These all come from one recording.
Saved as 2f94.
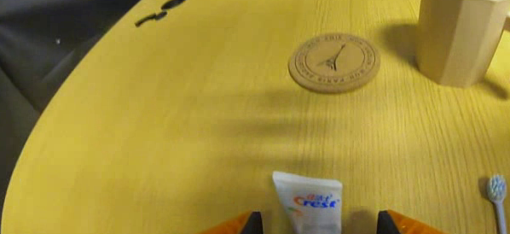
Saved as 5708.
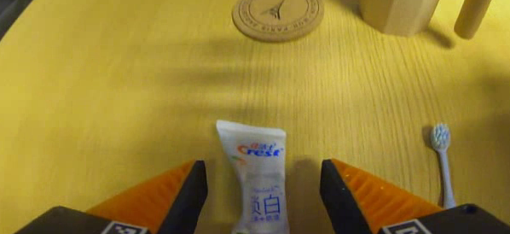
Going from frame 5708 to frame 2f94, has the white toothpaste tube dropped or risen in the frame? Dropped
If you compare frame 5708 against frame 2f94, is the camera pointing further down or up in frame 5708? Down
